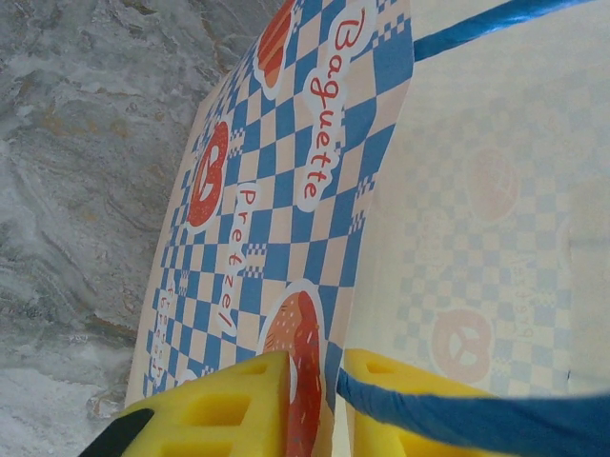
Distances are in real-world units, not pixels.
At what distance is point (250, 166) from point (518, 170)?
0.191 m

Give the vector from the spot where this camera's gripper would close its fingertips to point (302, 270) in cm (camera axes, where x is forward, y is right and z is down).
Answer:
(1.2, -0.3, -2.3)

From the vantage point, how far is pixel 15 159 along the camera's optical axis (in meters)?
0.261

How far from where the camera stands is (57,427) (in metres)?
0.264

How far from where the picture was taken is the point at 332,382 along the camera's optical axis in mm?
81

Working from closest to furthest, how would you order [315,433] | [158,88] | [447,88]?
1. [315,433]
2. [447,88]
3. [158,88]

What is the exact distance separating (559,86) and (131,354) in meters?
0.347

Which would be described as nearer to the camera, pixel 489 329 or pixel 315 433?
pixel 315 433

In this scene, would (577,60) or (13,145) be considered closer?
(577,60)

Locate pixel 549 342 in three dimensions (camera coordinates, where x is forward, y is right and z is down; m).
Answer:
(0.220, 0.143, 0.068)

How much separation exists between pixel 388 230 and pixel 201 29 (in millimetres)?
252

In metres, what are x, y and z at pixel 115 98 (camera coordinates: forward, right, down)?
(0.298, -0.156, -0.105)

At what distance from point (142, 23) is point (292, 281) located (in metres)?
0.311

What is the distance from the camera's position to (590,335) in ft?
0.683

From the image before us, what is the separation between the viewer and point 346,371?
78 mm

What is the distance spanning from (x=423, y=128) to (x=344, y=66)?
213 millimetres

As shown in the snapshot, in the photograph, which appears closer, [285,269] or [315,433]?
[315,433]

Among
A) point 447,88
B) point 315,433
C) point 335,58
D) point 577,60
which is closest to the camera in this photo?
point 315,433

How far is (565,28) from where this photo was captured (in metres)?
0.179

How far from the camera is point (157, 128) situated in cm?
31.5

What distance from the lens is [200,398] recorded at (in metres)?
0.068

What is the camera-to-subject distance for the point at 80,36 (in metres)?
0.288

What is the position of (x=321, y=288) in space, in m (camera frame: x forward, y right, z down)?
(0.094, 0.003, 0.015)

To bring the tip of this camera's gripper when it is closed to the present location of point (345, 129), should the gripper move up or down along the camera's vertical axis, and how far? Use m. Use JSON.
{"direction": "up", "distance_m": 0.062}

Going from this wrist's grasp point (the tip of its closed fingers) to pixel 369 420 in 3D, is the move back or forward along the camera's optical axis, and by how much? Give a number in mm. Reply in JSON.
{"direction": "back", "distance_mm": 33}

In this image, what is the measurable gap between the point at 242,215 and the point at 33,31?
256 mm

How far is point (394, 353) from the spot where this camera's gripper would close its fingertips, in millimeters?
226
